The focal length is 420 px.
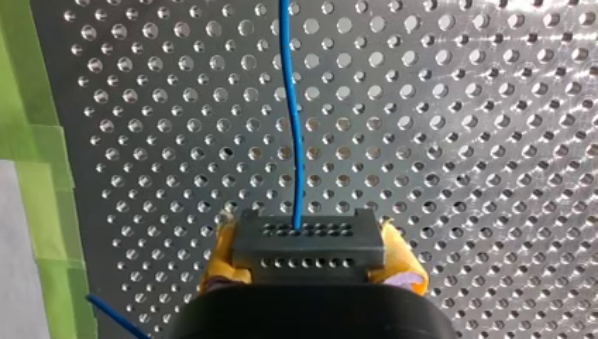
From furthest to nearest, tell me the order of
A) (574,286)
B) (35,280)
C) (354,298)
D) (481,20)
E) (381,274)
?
1. (35,280)
2. (574,286)
3. (481,20)
4. (381,274)
5. (354,298)

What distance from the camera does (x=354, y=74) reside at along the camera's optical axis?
0.267 metres

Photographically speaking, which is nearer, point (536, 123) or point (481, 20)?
point (481, 20)

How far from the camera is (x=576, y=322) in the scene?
1.069 ft

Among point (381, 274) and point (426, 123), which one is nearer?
point (381, 274)

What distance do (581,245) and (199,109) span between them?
0.933 ft

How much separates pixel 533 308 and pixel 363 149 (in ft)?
0.599

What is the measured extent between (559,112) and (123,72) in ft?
0.912

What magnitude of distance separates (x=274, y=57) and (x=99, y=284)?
0.225m

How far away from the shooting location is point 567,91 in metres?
0.266

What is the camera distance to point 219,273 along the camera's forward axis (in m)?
0.123

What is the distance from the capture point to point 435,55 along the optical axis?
0.852 feet

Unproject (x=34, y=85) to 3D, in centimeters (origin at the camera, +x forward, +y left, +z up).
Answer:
(28.1, 17.6, 6.3)

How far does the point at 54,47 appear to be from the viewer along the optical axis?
0.891ft

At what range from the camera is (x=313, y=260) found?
0.126m

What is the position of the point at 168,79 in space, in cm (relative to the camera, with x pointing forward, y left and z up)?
(27.5, 8.5, 6.6)

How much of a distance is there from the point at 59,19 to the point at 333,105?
17.9 cm

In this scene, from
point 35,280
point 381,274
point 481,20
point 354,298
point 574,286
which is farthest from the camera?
point 35,280

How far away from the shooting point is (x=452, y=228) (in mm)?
302

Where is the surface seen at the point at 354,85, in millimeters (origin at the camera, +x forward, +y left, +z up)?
(269, -34, 61)

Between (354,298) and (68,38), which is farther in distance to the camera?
(68,38)

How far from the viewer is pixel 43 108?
287 mm

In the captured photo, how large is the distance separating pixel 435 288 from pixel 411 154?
0.109 m
